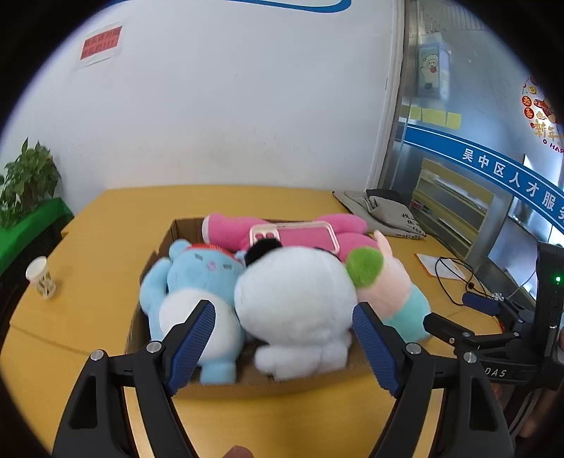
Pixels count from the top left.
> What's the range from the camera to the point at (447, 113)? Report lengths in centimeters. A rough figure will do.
59 centimeters
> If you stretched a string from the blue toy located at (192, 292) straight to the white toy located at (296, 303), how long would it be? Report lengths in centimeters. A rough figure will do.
10 centimeters
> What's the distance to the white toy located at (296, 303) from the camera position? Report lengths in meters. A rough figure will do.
0.19 meters
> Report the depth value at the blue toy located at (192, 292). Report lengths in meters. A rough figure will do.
0.20 meters
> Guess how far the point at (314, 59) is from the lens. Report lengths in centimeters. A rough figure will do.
67 centimeters
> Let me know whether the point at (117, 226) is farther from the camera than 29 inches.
no
